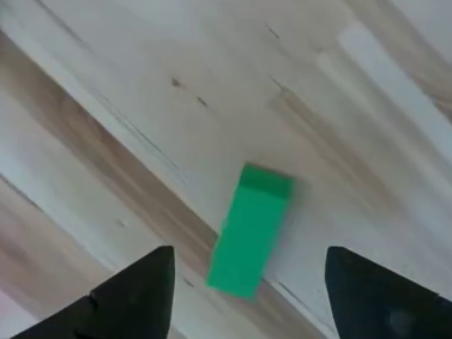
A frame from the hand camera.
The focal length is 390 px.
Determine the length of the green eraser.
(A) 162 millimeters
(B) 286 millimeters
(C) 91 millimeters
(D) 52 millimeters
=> D
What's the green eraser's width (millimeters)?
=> 21 millimeters
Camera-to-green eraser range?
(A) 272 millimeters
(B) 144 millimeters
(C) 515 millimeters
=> B
